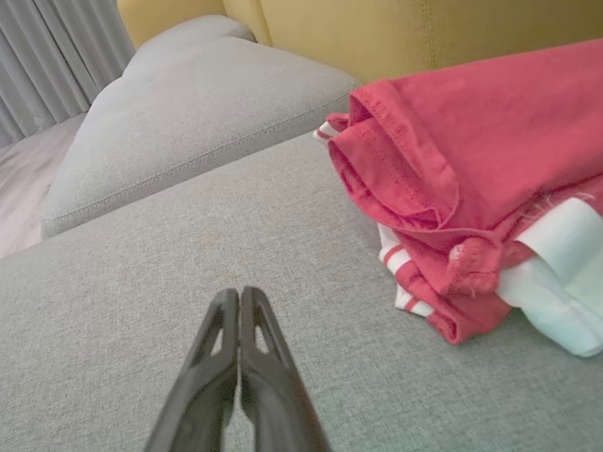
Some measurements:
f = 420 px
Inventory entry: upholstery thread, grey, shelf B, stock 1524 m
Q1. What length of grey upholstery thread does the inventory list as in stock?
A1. The inventory lists 1524 m in stock.

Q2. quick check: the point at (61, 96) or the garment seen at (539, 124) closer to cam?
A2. the garment seen at (539, 124)

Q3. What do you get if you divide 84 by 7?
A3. 84 divided by 7 is 12.

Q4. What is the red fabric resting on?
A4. On a grey seat cushion.

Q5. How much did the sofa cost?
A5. I can't tell its price from a photo.

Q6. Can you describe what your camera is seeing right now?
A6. A folded red fabric item with white stripes and a pale, whitish piece of fabric lie on a grey woven seat with a yellow back behind it, and dark gripper fingers reach in from the bottom edge.

